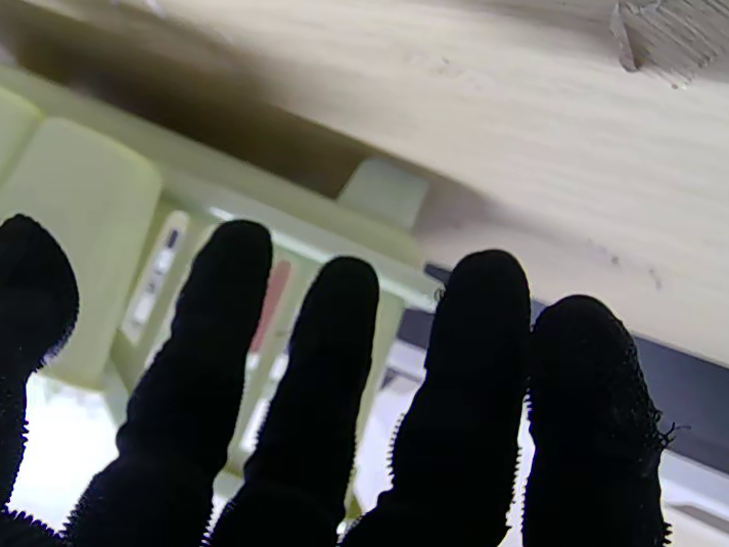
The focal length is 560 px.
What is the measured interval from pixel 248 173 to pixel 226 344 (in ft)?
0.595

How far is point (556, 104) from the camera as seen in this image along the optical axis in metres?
0.194

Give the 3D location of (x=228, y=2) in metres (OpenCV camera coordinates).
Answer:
(-0.049, -0.098, 0.197)

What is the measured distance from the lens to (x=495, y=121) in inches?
8.71

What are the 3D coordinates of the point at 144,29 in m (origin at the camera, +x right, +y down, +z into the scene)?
(-0.103, -0.115, 0.249)

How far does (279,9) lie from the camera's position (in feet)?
0.624

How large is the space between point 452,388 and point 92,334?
170mm

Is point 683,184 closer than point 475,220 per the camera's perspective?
Yes

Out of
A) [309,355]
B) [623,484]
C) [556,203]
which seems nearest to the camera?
[623,484]

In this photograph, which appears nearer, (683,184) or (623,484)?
(623,484)

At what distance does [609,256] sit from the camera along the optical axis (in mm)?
338

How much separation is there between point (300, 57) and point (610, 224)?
0.164 metres

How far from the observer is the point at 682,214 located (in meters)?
0.247

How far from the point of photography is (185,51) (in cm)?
26.1

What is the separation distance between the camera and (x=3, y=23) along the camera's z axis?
318 mm

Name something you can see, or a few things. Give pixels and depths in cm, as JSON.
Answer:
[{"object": "pale green cup", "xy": [23, 194], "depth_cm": 21.1}]

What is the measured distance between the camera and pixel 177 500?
10.7cm

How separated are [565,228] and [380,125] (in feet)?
0.390
